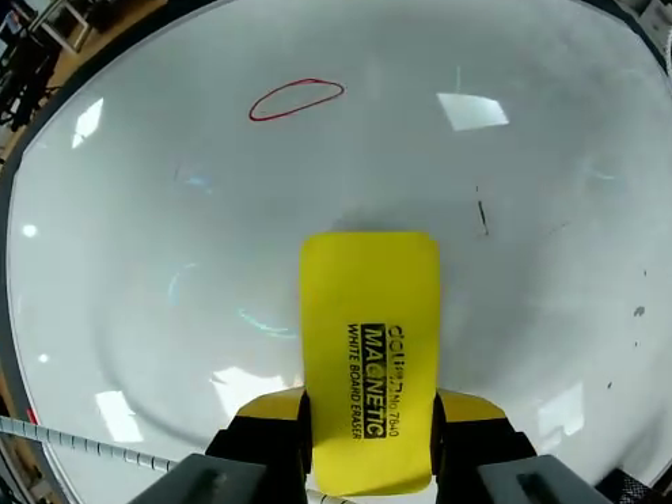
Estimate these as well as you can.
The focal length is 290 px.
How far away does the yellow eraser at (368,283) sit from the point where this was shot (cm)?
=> 9.2 cm
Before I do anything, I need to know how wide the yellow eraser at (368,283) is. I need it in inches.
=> 1.7 in
